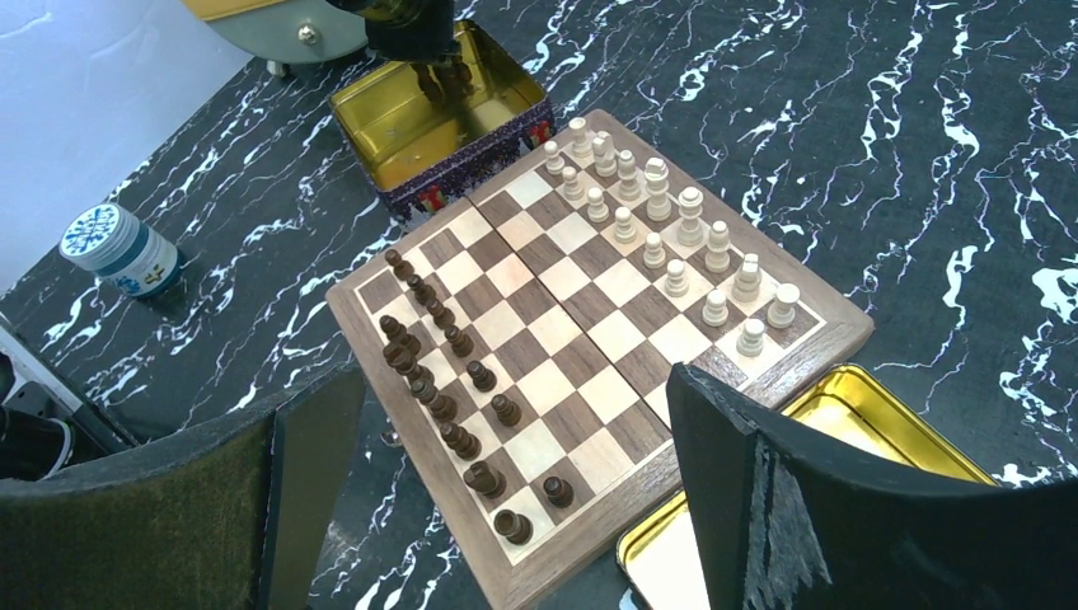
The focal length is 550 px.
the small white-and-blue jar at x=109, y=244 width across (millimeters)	62
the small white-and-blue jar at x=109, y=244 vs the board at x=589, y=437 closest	board
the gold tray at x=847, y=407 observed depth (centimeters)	33.0
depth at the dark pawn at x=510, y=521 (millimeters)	303
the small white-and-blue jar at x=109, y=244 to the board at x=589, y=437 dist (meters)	0.464
